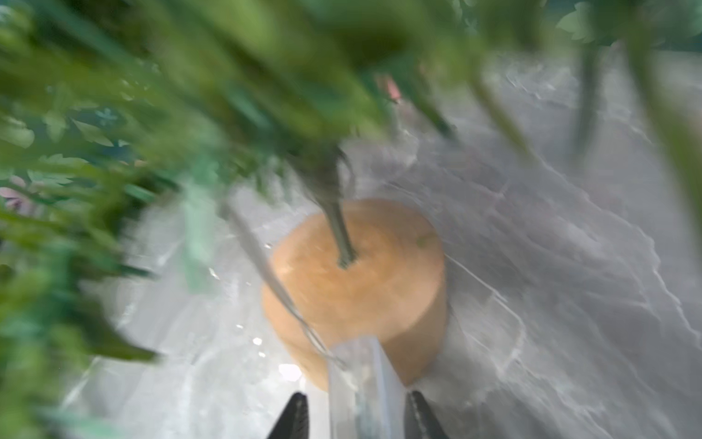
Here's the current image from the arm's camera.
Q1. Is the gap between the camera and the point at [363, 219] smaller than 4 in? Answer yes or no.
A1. No

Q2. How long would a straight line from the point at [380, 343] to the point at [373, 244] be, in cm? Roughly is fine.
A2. 6 cm

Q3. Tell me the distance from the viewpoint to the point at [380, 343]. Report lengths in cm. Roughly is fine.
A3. 15 cm

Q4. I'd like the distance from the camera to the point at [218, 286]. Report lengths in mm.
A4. 263 mm

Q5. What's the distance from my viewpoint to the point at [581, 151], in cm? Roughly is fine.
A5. 28 cm

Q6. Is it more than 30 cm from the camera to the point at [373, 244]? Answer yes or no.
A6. No

